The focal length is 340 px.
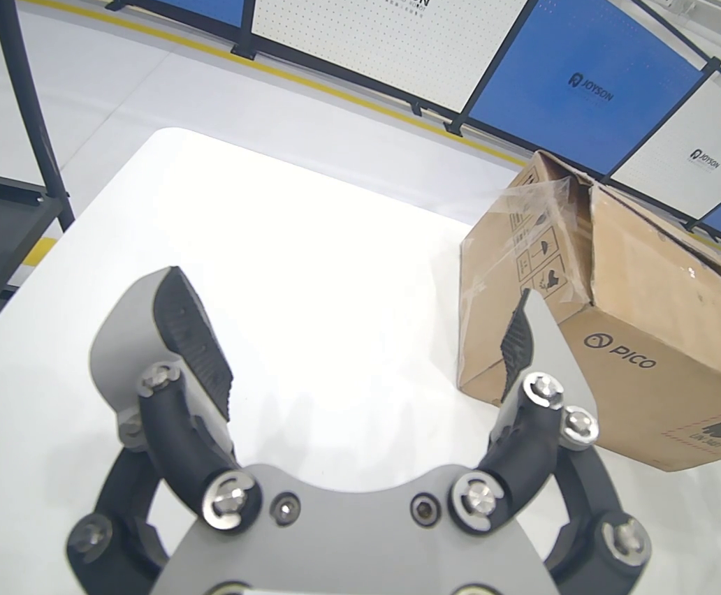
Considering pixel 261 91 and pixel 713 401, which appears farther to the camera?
pixel 261 91

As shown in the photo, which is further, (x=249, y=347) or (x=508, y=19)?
(x=508, y=19)

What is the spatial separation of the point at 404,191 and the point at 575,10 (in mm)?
1543

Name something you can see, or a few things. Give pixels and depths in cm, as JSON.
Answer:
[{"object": "box", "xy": [608, 325], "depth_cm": 21.9}]

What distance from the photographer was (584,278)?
21.4 cm

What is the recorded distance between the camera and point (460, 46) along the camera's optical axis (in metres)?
1.885

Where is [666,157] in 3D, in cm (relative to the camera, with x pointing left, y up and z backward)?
(-248.3, 112.5, -250.4)

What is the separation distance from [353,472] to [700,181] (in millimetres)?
4011

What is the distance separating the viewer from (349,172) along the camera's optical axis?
61.18 inches

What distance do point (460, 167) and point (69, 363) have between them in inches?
84.47

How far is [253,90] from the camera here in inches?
64.93

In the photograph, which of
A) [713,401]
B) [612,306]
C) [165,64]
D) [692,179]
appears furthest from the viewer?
[692,179]

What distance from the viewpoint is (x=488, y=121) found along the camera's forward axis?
226.8cm

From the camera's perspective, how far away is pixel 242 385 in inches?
10.78

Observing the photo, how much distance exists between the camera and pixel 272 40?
1788 mm

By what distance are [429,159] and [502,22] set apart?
909mm

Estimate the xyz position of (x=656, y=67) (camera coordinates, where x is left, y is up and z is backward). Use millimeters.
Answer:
(-1968, 1520, -1965)

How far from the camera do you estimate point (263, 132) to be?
58.18 inches
